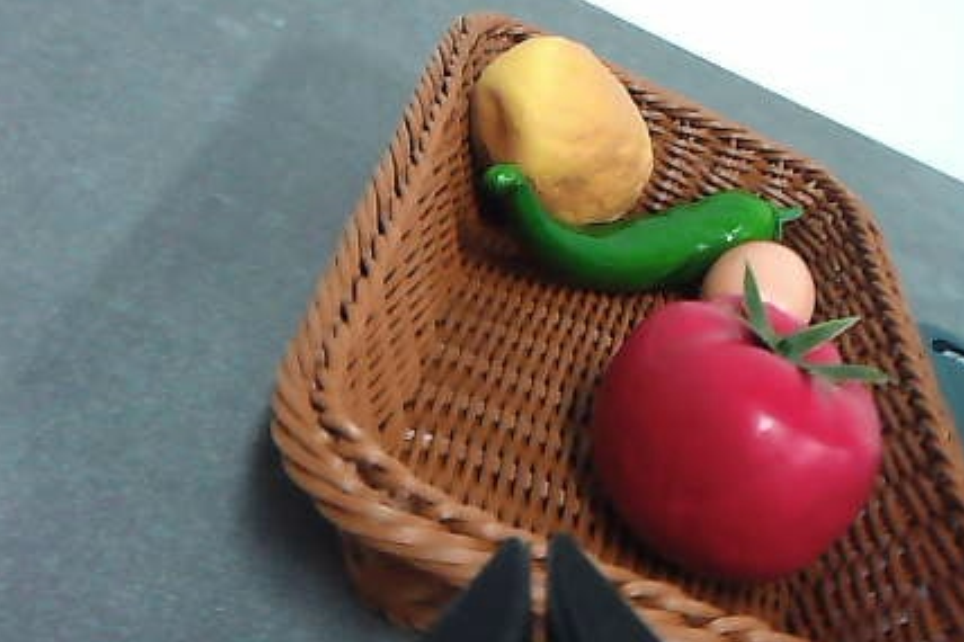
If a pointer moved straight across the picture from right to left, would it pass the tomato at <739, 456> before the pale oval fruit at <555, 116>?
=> Yes
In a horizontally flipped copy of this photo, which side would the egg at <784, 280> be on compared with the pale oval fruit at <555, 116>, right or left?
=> Left
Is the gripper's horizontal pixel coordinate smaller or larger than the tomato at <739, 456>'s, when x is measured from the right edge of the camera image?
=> Larger
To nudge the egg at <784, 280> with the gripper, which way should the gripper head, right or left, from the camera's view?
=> Right
